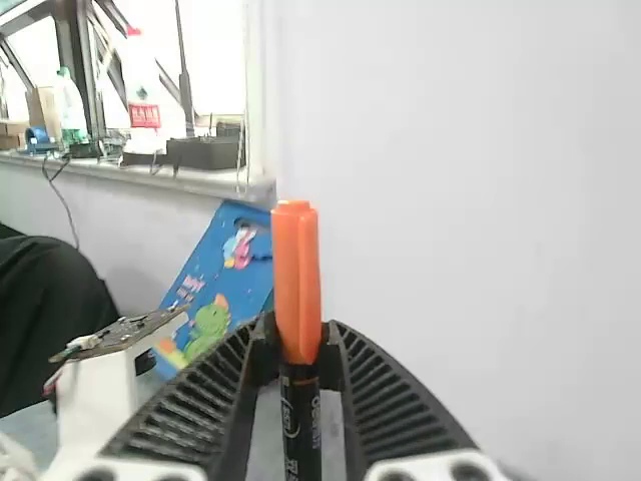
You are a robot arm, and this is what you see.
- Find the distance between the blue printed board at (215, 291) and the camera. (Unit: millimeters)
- The camera is 675 millimeters from the blue printed board at (215, 291).
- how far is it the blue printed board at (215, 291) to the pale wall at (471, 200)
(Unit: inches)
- It comes to 15.6 inches.
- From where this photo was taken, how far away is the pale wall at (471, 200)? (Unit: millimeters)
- I'd say 471 millimeters.
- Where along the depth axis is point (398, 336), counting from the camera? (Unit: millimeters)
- Maybe 564 millimeters.
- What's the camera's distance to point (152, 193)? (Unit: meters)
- Roughly 0.943 meters.
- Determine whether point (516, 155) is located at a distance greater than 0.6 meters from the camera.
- no
